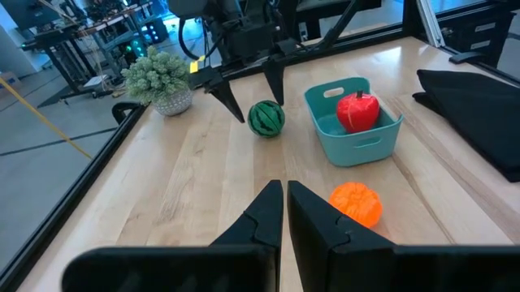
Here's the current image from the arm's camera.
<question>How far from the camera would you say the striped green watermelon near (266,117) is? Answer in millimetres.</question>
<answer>About 421 mm</answer>
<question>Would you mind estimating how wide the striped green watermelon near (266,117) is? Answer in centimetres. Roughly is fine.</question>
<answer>About 6 cm</answer>
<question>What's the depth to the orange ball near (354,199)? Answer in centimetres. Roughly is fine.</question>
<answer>About 26 cm</answer>
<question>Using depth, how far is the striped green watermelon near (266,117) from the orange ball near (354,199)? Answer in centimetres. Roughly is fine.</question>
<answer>About 21 cm</answer>
